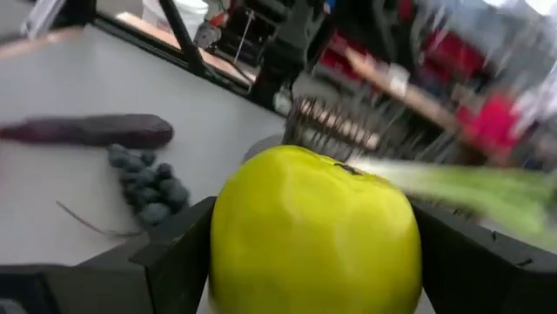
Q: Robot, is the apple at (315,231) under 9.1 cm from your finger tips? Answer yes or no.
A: Yes
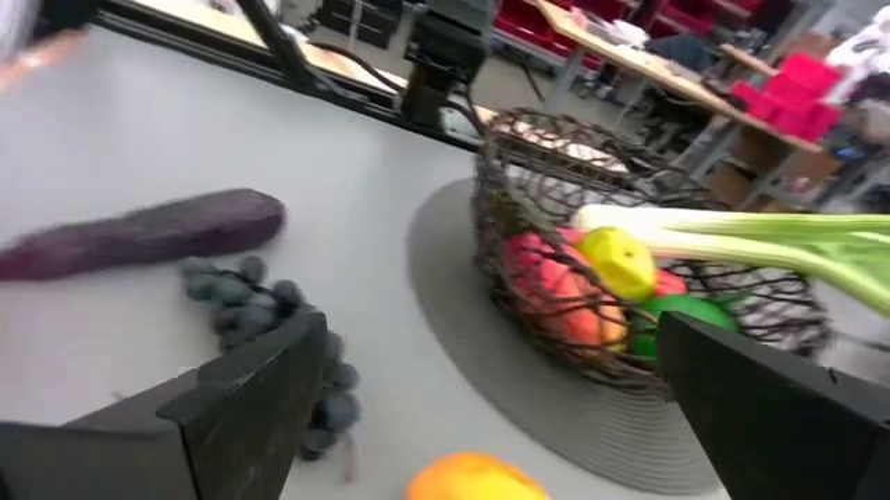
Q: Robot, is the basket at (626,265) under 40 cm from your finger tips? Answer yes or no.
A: Yes
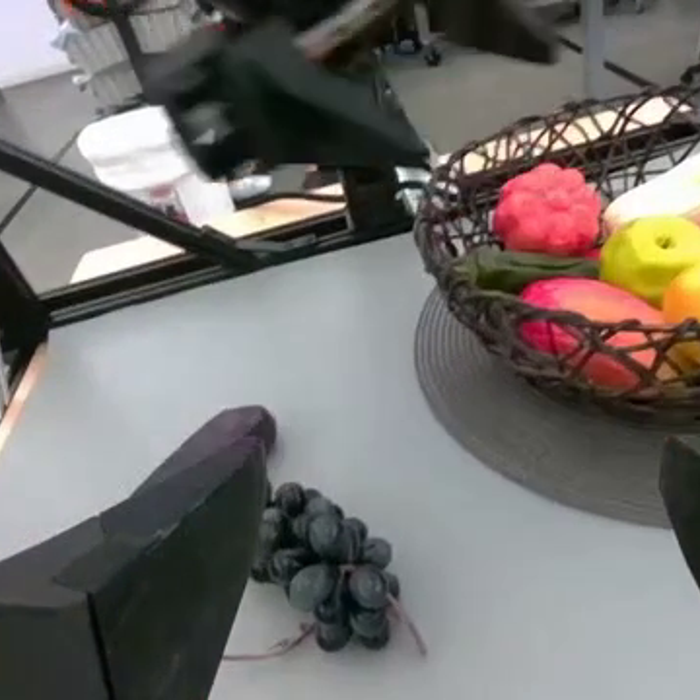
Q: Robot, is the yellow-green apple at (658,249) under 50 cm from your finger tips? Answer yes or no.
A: Yes
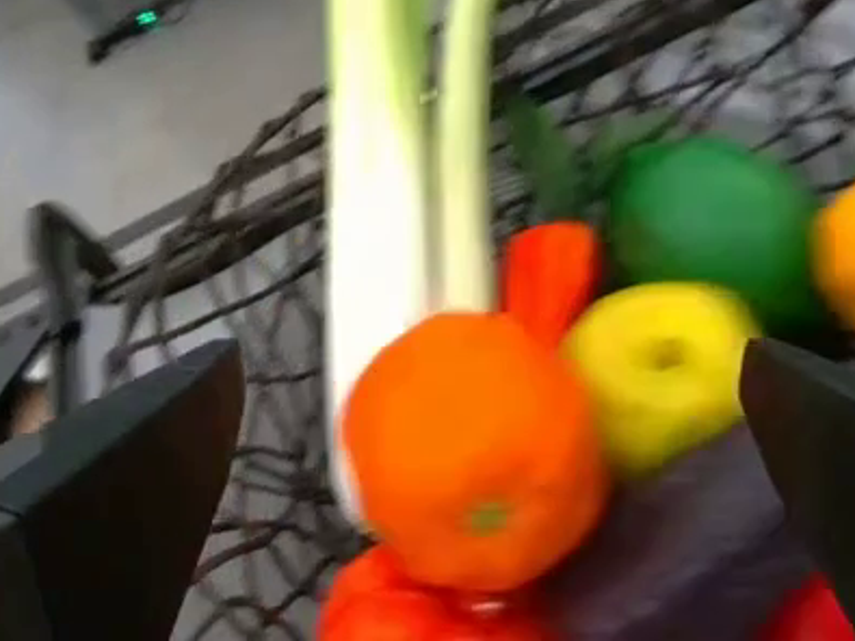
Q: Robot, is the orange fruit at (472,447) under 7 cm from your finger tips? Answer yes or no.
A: Yes
